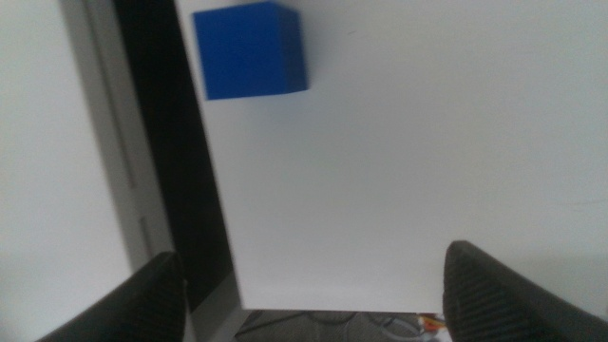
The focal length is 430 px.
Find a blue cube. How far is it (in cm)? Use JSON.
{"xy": [249, 50], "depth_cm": 23.2}
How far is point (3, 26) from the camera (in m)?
0.314
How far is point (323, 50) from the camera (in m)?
0.267
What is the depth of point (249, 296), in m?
0.321
